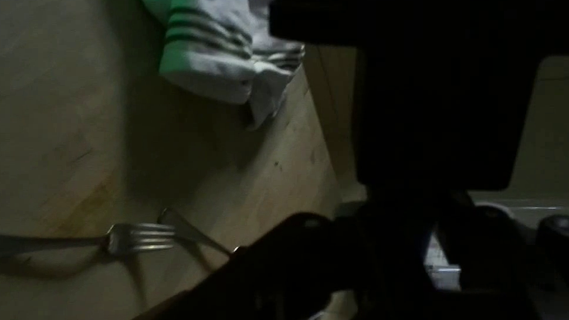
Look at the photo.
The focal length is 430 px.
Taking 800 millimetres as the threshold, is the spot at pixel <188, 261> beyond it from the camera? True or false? False.
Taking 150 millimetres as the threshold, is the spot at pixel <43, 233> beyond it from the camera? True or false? True.
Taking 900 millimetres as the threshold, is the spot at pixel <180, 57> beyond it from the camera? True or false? False.
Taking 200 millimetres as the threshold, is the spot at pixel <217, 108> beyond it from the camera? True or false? True.
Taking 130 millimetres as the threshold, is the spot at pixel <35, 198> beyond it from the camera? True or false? True.
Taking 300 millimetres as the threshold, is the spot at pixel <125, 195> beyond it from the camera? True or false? True.
